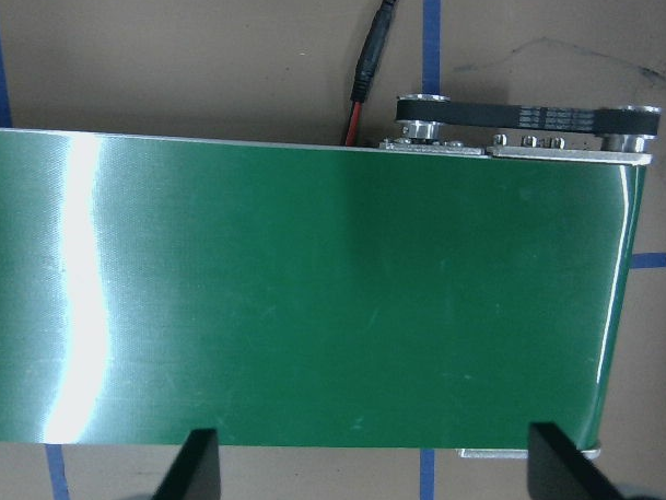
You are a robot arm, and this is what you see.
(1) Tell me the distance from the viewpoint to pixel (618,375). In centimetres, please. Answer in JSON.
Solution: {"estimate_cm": 34.7}
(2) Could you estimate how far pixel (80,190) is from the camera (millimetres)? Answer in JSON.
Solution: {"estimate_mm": 229}
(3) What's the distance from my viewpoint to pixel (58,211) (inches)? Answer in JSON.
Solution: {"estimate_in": 9.1}
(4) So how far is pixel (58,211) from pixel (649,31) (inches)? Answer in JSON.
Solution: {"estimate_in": 13.4}
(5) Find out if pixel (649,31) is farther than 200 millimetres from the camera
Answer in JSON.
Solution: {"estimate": true}
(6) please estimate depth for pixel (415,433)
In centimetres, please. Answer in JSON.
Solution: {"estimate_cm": 26.3}
